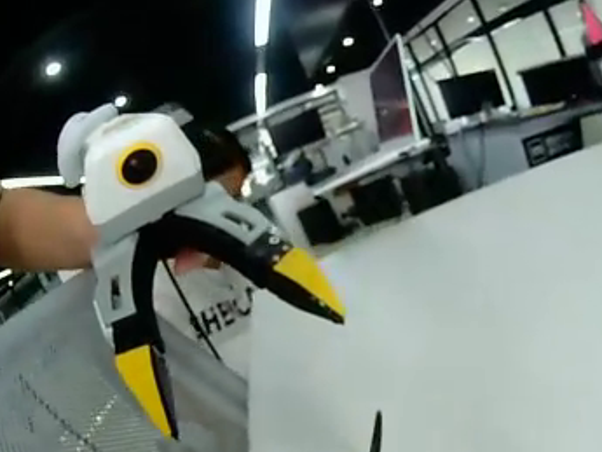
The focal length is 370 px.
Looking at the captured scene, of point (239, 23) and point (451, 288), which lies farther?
point (239, 23)

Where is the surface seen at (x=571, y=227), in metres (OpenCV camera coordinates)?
(0.297, -0.009, 0.332)

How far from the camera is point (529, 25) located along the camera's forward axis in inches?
103.58

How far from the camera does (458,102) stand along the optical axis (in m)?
2.270

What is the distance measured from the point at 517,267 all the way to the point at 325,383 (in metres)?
0.208

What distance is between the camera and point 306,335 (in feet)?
1.195

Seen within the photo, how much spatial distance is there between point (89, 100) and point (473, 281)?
3.983 m

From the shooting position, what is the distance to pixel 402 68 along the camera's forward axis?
67.7 cm

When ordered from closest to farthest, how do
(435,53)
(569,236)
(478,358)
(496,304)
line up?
(478,358)
(496,304)
(569,236)
(435,53)

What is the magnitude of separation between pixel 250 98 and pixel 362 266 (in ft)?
14.905

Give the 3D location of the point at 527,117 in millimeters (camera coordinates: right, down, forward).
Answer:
(1209, -657, 1711)

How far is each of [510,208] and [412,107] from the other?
0.303 m

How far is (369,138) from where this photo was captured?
412.0 centimetres

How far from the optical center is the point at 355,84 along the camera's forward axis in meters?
4.377

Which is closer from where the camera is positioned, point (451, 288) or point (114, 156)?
point (114, 156)

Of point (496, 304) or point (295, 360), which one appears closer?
point (496, 304)

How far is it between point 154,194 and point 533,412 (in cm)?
24.7

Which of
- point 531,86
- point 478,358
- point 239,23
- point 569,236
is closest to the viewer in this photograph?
point 478,358

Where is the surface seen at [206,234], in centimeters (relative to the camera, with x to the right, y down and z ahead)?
(-5.8, 0.4, 22.3)

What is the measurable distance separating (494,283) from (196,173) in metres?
0.265

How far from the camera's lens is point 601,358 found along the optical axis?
0.154 meters

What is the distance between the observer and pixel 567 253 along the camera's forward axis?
11.21 inches

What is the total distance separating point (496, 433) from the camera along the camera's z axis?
0.149 meters
